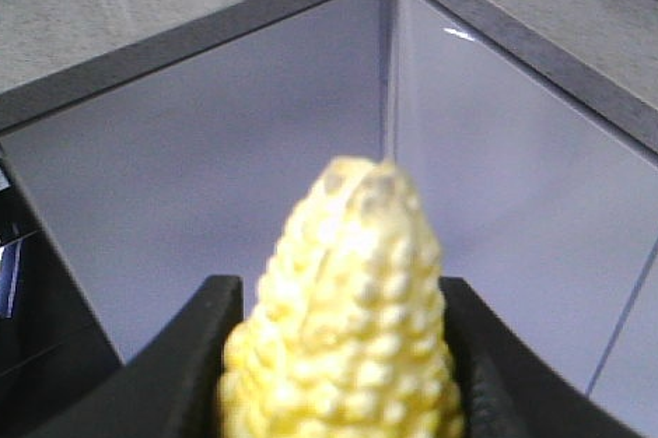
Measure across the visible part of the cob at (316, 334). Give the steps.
Actual size ≈ 2.9 cm
Edges: (230, 334), (445, 334)
Apparent size = 445 − 230 = 215 px
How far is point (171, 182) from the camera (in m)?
0.86
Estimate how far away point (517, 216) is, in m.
0.85
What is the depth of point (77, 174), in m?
0.78
